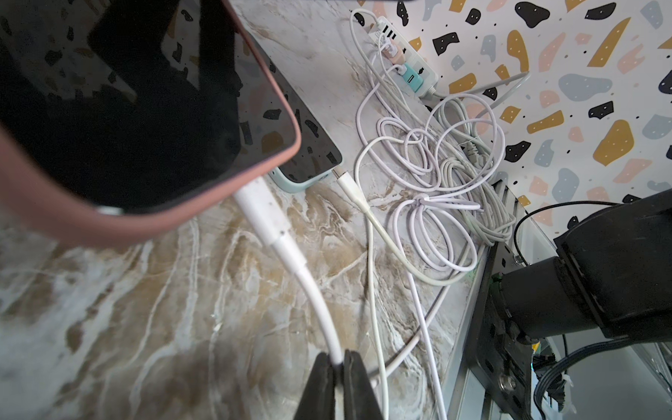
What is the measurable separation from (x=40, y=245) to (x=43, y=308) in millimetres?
23

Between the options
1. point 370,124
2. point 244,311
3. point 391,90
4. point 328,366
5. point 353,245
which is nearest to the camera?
point 328,366

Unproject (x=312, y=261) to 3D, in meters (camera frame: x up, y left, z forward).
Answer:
(-0.032, 0.015, 0.164)

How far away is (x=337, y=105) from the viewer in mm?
281

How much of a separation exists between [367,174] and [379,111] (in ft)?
0.41

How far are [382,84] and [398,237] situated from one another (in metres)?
0.24

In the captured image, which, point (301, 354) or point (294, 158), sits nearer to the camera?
point (301, 354)

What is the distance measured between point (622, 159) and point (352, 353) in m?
0.55

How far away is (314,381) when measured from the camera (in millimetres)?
75

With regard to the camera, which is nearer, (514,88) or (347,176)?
(347,176)

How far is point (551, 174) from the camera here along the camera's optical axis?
0.45 meters

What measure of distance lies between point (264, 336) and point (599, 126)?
553mm

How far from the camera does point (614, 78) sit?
37.0 cm

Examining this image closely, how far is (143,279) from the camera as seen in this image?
4.36 inches

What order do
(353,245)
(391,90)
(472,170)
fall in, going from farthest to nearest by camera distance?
(391,90) > (472,170) > (353,245)

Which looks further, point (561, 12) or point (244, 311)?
point (561, 12)

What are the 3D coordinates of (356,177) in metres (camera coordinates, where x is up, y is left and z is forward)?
(0.027, -0.019, 0.231)

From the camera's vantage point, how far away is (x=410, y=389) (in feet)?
0.52

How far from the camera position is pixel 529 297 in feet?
0.74

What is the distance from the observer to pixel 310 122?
0.719 ft

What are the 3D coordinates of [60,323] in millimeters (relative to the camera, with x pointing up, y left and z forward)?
(-39, 100, 91)

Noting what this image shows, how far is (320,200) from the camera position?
0.641 feet

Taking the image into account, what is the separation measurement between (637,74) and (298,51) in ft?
1.54
